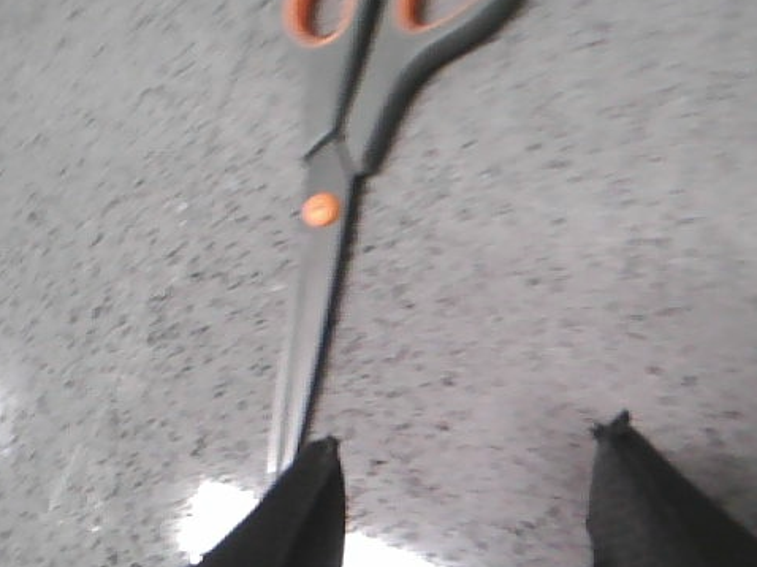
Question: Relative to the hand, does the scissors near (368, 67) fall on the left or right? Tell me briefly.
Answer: I'm going with left.

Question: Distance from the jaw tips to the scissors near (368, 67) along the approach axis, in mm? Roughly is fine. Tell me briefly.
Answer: 149 millimetres.

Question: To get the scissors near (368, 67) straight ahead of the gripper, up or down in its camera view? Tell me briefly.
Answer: Up.

